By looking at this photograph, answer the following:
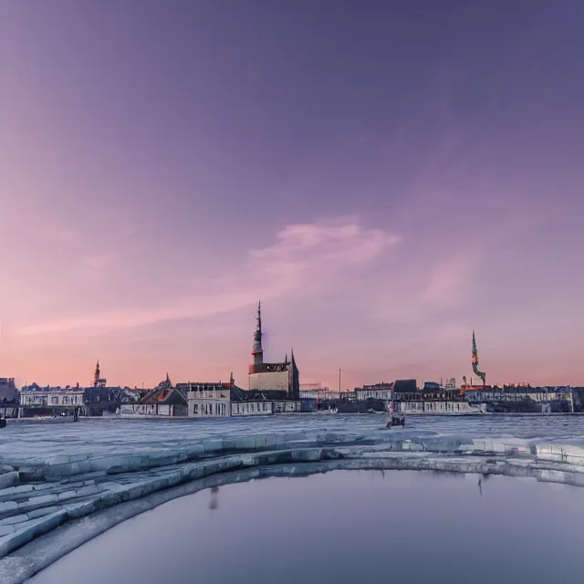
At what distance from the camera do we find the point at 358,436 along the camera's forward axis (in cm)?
2845

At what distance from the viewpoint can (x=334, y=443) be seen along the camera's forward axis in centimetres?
2619

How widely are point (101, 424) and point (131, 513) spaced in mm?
50649

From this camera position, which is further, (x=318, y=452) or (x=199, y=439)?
(x=199, y=439)

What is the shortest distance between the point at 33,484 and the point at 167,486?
13.0 ft

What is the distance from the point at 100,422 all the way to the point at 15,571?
6298 centimetres

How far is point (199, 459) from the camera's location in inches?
841

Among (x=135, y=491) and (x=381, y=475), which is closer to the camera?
(x=135, y=491)

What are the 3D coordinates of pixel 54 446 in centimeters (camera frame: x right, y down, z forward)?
(-1252, 815, 2594)

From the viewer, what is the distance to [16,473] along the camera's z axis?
15.1 meters

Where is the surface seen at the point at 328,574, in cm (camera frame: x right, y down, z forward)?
(65, 498, 869)

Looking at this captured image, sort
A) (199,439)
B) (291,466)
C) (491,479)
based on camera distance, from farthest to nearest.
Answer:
(199,439), (291,466), (491,479)

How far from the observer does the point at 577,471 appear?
58.7 ft

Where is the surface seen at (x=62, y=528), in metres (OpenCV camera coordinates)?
(-5.12, 5.28, 10.98)

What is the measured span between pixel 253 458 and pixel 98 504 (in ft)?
28.7

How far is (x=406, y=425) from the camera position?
49281 millimetres

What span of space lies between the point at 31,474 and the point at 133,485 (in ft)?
13.3

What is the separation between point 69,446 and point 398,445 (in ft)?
55.6

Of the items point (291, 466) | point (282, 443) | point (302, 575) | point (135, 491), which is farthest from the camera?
point (282, 443)

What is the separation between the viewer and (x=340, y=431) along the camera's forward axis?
3725cm

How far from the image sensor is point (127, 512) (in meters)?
12.8

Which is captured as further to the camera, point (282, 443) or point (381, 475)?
point (282, 443)

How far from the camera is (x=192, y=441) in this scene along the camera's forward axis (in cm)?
2742
